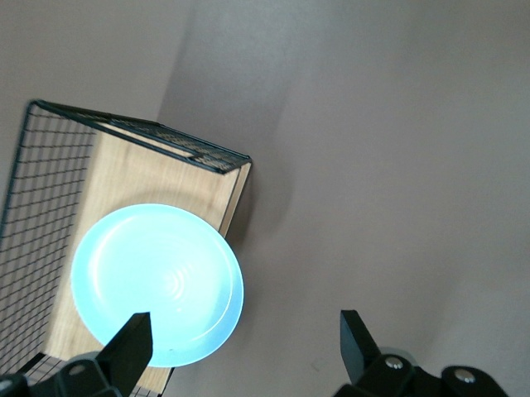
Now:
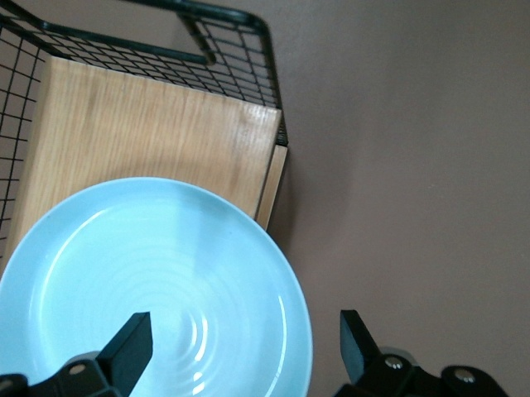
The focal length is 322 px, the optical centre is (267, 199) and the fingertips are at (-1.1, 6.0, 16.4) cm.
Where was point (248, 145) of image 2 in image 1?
[219, 187]
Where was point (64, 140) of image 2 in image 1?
[109, 171]
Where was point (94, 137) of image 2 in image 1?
[128, 172]
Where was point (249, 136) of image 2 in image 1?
[220, 183]
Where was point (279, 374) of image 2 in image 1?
[226, 308]
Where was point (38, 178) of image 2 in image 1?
[93, 192]
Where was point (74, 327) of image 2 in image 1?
[114, 278]
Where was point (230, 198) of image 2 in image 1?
[206, 216]
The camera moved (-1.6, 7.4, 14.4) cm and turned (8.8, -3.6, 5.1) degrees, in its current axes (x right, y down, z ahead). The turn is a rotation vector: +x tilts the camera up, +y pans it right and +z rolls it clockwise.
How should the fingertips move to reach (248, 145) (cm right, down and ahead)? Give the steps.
Match in image 1: (219, 187)
Lens distortion: small
Without the rotation = (219, 187) rotated by (-8.8, 3.6, -5.1) degrees = (241, 240)
Parallax in y = 240 - 145 = 95 px
Pixels from centre = 240 - 199 = 41 px
Depth = (focal length * move down - pixels from centre * move ahead) / parallax = (322 * 7.4 - 41 * 14.4) / 95 = (2382.8 - 590.4) / 95 = 1792.4 / 95 = 18.9 cm
Right of the camera = (x - centre x) * depth / focal length = (248 - 267) * 18.9 / 322 = -1.1 cm
Down from the camera = (y - centre y) * depth / focal length = (145 - 199) * 18.9 / 322 = -3.2 cm
Offset = (right, down, depth) - fingertips = (-1.1, -3.2, 18.9) - (-1.1, 6.0, 16.4) = (0.0, -9.2, 2.5) cm
Between the fingers? no
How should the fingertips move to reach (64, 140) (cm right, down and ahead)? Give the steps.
Match in image 1: (109, 171)
Lens distortion: small
Without the rotation = (109, 171) rotated by (-8.8, 3.6, -5.1) degrees = (134, 234)
Parallax in y = 234 - 140 = 94 px
Pixels from centre = 234 - 199 = 35 px
Depth = (focal length * move down - pixels from centre * move ahead) / parallax = (322 * 7.4 - 35 * 14.4) / 94 = (2382.8 - 504) / 94 = 1878.8 / 94 = 20.0 cm
Right of the camera: about -12.8 cm
Down from the camera: about -3.8 cm
Offset = (right, down, depth) - fingertips = (-12.8, -3.8, 20.0) - (-1.1, 6.0, 16.4) = (-11.7, -9.8, 3.6) cm
Between the fingers? no
